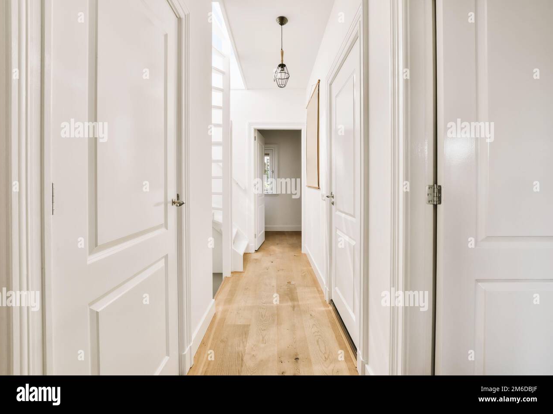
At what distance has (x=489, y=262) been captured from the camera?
1.08 metres

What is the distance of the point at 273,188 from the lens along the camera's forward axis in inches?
268

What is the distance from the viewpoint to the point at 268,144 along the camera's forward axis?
6708mm

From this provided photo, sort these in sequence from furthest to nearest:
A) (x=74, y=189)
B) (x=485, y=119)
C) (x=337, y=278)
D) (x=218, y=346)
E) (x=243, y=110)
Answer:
(x=243, y=110)
(x=337, y=278)
(x=218, y=346)
(x=485, y=119)
(x=74, y=189)

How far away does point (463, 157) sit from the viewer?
1083mm

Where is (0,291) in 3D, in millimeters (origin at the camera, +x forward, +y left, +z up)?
(579, 568, -174)

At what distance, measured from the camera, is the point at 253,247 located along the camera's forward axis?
4.55 meters

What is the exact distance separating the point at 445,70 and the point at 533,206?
62cm

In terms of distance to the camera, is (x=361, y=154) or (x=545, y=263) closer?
(x=545, y=263)

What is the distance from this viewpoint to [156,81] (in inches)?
50.4

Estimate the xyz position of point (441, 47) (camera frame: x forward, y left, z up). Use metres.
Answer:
(1.08, -0.64, 0.62)

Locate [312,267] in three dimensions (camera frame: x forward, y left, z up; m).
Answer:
(3.71, -0.47, -0.80)

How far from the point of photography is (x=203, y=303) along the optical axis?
2022 millimetres

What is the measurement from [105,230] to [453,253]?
4.10 feet

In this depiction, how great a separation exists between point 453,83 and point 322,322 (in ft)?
5.97

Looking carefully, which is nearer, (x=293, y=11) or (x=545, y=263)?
(x=545, y=263)

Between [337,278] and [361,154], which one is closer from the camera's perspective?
[361,154]

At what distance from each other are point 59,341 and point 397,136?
1306mm

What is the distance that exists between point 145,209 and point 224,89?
97.2 inches

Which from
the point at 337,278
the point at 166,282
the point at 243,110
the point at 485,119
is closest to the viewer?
the point at 485,119

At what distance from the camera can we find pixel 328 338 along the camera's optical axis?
77.7 inches

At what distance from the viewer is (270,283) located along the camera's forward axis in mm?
3131

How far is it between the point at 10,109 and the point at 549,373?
1894 mm
